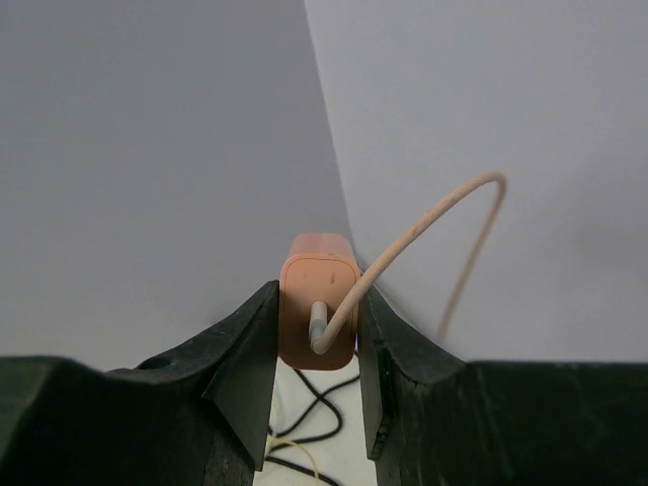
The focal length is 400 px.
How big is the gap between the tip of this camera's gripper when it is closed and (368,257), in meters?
0.617

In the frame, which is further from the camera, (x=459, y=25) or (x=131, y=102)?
(x=131, y=102)

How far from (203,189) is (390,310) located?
48.5cm

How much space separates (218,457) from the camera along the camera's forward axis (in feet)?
0.250

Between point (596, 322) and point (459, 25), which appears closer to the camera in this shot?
point (459, 25)

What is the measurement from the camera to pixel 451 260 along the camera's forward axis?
1.628ft

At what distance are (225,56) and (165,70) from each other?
7.0cm

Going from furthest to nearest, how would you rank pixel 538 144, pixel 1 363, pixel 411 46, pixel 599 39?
1. pixel 411 46
2. pixel 538 144
3. pixel 599 39
4. pixel 1 363

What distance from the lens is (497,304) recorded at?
455 millimetres

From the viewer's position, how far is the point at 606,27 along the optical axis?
21.8 centimetres

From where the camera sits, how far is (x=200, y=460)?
7.0cm

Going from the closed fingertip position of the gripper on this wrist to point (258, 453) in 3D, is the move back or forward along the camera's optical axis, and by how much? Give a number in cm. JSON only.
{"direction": "back", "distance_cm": 3.4}

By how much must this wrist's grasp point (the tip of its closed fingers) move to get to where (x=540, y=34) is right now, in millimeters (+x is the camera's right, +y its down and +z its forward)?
(139, -151, 103)

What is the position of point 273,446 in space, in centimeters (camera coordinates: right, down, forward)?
(-8.7, 30.6, 59.0)

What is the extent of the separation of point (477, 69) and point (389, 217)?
297 mm

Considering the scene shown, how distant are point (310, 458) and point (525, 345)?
341 millimetres

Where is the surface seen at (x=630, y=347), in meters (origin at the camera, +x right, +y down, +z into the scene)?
(0.243, 0.087, 0.321)

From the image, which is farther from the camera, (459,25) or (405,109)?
(405,109)

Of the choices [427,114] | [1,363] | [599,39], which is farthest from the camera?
[427,114]

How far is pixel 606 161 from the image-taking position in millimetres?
257

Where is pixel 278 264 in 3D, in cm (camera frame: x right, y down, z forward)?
(-9.5, 4.2, 71.4)

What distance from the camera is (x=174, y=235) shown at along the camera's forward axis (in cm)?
56.4

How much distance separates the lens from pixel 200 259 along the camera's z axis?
2.015ft

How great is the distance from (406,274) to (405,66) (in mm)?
348

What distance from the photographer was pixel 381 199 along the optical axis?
0.581 m

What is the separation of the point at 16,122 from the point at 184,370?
45.6cm

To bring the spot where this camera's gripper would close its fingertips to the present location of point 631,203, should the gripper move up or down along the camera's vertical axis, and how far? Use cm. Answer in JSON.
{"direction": "up", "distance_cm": 4.3}
